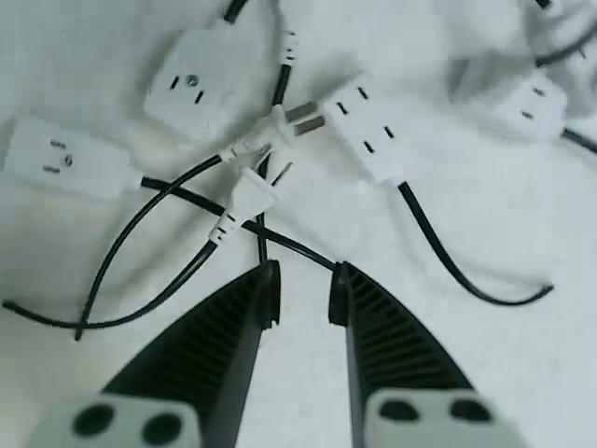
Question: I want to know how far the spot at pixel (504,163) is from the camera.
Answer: 23.2cm

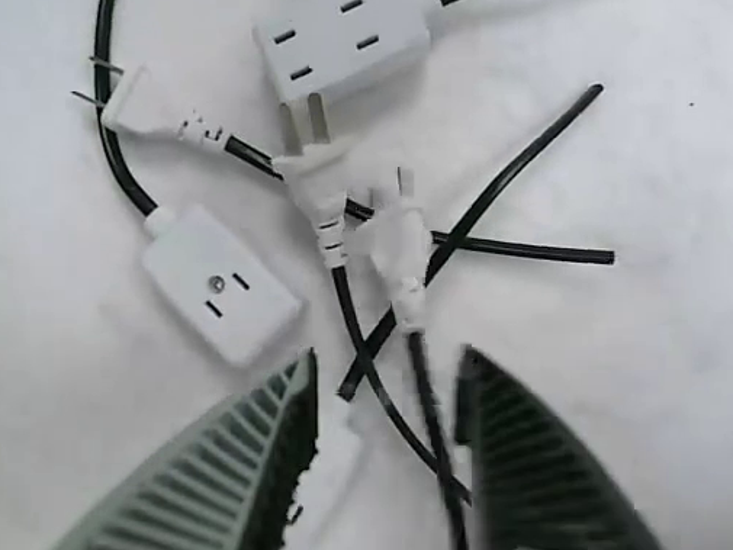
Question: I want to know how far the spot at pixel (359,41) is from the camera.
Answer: 18.3cm

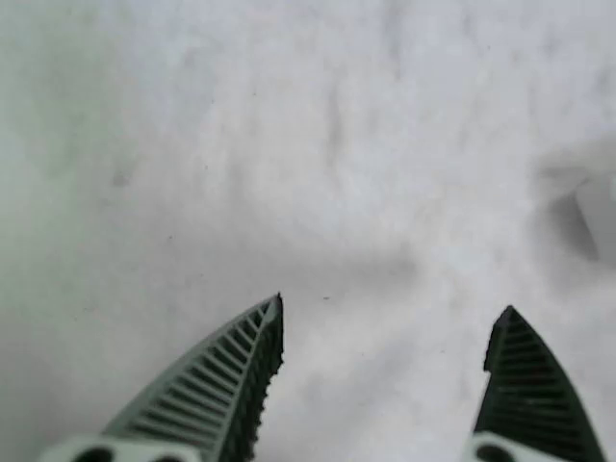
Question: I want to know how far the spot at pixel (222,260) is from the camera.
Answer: 14.0cm

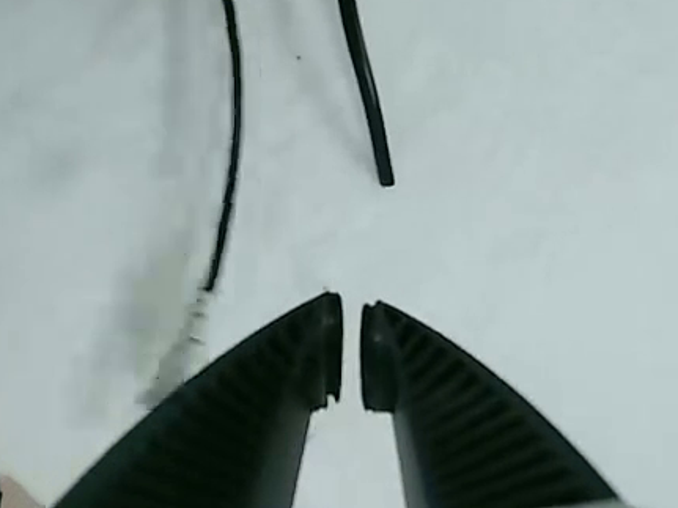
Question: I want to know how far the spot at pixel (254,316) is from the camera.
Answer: 24.0cm

